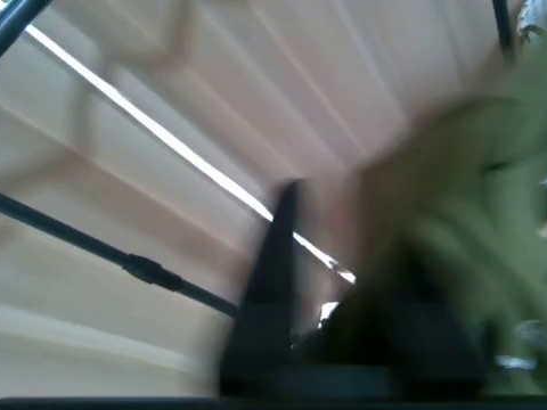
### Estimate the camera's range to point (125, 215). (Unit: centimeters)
71.8

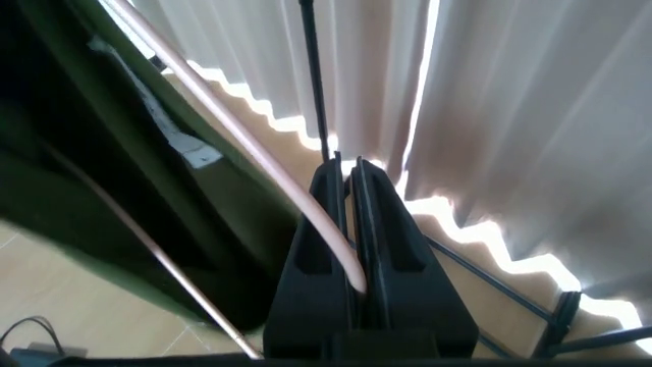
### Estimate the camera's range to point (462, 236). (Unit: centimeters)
102.7

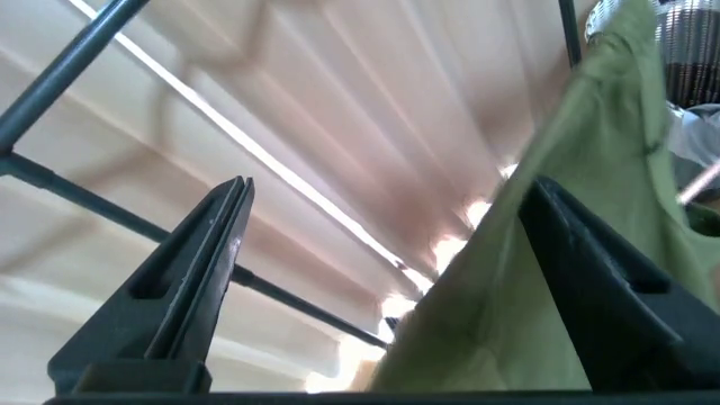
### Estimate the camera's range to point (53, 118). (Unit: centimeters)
52.1

